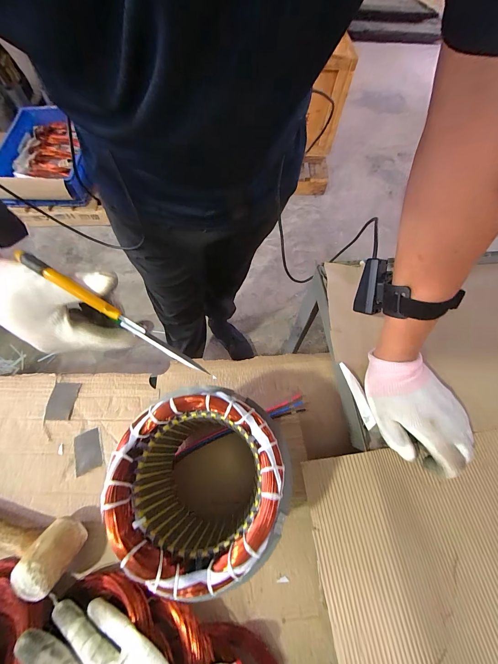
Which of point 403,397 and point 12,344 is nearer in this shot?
point 403,397

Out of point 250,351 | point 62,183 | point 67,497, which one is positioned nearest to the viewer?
point 67,497

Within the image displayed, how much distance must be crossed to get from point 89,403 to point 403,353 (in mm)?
425

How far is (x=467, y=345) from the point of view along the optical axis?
49.4 centimetres

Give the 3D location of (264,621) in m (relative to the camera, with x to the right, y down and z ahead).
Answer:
(0.017, 0.315, 0.291)

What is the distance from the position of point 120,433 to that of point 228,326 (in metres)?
0.87

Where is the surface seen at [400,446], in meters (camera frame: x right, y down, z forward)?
(0.177, 0.133, 0.311)

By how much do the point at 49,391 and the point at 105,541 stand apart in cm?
21.5

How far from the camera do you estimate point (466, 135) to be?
7.71 inches

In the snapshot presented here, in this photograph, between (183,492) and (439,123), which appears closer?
(439,123)

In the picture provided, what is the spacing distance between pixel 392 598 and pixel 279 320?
1.12 metres

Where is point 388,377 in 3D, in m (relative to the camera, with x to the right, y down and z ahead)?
(0.167, 0.055, 0.322)

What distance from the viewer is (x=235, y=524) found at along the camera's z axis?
331mm

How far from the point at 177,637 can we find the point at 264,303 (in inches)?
47.57

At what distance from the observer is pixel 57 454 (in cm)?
35.9

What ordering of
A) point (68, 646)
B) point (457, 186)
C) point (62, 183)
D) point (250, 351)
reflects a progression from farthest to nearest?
point (62, 183) > point (250, 351) > point (68, 646) > point (457, 186)

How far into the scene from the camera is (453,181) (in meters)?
0.21

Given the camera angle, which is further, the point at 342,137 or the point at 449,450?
the point at 342,137

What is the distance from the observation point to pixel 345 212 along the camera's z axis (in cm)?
168.0

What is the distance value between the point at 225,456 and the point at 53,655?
0.23m

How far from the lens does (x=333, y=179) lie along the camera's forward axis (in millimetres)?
1794

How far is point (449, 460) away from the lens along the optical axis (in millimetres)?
286

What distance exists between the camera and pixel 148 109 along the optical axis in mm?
210
